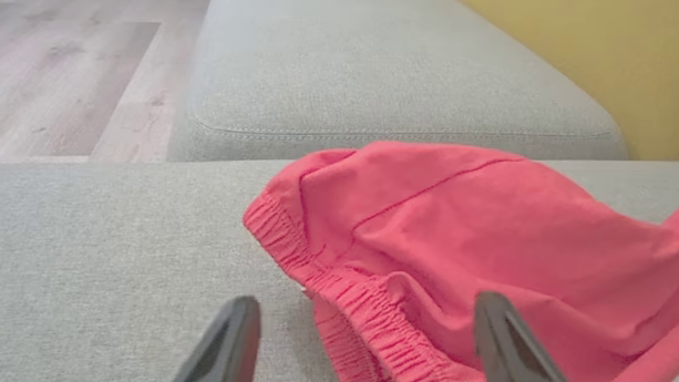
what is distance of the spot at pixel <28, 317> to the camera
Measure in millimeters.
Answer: That's 266 millimetres.
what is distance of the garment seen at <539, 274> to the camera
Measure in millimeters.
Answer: That's 214 millimetres.
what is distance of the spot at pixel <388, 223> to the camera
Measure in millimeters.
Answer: That's 219 millimetres.
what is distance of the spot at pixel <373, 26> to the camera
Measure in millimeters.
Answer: That's 864 millimetres.
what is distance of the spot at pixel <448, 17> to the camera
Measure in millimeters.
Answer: That's 981 millimetres.
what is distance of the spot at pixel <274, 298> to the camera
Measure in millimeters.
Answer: That's 281 millimetres.
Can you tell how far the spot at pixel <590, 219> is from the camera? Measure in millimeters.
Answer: 212 millimetres from the camera.
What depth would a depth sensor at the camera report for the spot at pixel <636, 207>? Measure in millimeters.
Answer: Approximately 385 millimetres.
